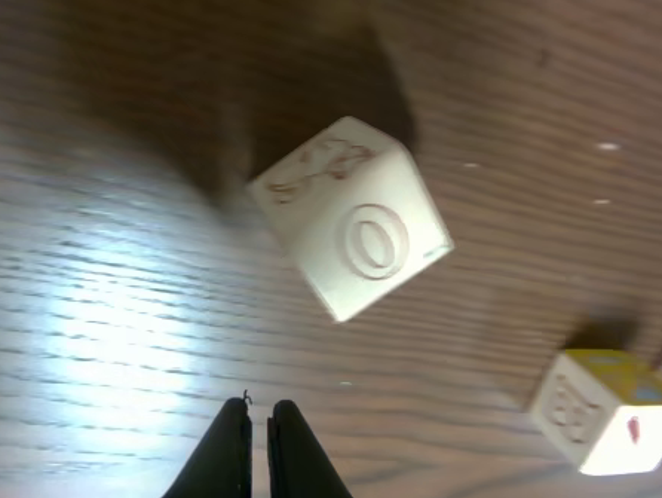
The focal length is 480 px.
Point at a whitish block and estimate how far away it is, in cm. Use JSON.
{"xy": [340, 195], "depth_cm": 9.3}
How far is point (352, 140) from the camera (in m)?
0.103
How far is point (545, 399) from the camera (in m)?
0.176
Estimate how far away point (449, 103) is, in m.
0.122
